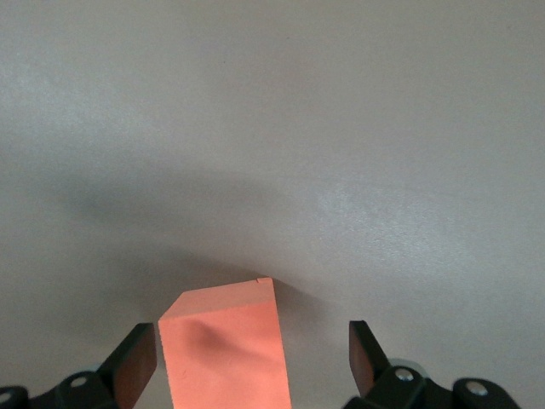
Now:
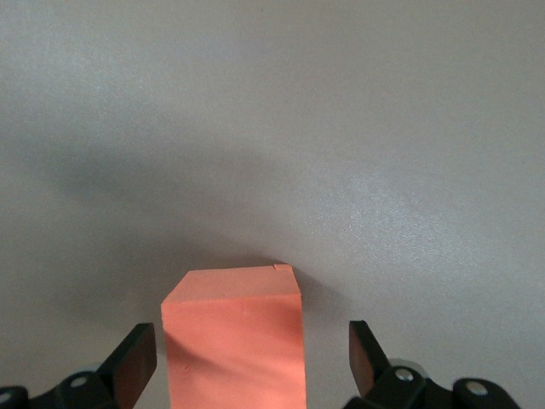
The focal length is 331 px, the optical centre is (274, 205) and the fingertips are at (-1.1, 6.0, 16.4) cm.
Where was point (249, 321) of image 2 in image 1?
[235, 328]
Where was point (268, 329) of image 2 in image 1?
[252, 335]
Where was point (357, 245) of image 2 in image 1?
[328, 254]
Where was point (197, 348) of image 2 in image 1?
[192, 354]
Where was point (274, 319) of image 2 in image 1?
[257, 326]
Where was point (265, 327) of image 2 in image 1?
[249, 333]
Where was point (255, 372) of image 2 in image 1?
[243, 374]
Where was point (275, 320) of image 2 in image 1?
[257, 327]
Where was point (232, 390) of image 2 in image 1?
[225, 391]
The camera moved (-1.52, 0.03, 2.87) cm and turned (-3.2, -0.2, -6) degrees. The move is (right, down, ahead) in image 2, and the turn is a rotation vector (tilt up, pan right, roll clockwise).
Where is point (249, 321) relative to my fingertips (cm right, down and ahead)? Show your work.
Same point in image 1: (235, 328)
Lens distortion: small
With the camera's turn undone = (235, 328) rotated by (3.2, 0.2, 6) degrees = (225, 303)
Disparity in x = 225 - 249 = -24 px
Pixels from centre = 225 - 274 = -49 px
Depth = (focal length * move right - pixels from centre * move ahead) / disparity = (331 * (-1.52) - (-49) * 2.87) / (-24) = (-503.12 - (-140.63)) / (-24) = -362.49 / (-24) = 15.1 cm
Right of the camera = (x - centre x) * depth / focal length = (249 - 274) * 15.1 / 331 = -1.1 cm
Down from the camera = (y - centre y) * depth / focal length = (321 - 205) * 15.1 / 331 = 5.3 cm
Offset = (right, down, depth) - fingertips = (-1.1, 5.3, 15.1) - (-1.1, 6.0, 16.4) = (0.0, -0.7, -1.3) cm
Between the fingers? yes
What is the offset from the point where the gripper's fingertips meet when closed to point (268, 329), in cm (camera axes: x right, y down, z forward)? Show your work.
Same point in image 1: (252, 335)
Lens distortion: small
With the camera's turn undone = (252, 335) rotated by (3.2, 0.2, 6) degrees = (241, 311)
Disparity in x = 241 - 268 = -27 px
Pixels from centre = 241 - 274 = -33 px
Depth = (focal length * move right - pixels from centre * move ahead) / disparity = (331 * (-1.52) - (-33) * 2.87) / (-27) = (-503.12 - (-94.71)) / (-27) = -408.41 / (-27) = 15.1 cm
Right of the camera = (x - centre x) * depth / focal length = (268 - 274) * 15.1 / 331 = -0.3 cm
Down from the camera = (y - centre y) * depth / focal length = (329 - 205) * 15.1 / 331 = 5.7 cm
Offset = (right, down, depth) - fingertips = (-0.3, 5.7, 15.1) - (-1.1, 6.0, 16.4) = (0.8, -0.3, -1.3) cm
Between the fingers? yes
